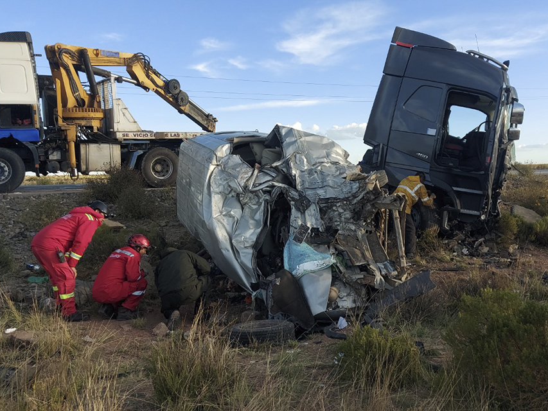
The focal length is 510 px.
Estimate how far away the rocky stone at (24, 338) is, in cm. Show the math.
Edges: (8, 339), (36, 336)
True span ≈ 23.9 cm
Apparent span = √((36 - 8)² + (339 - 336)²) = 28 px
Depth = focal length × true span / apparent span = 510 × 23.9 / 28 = 435.3 cm
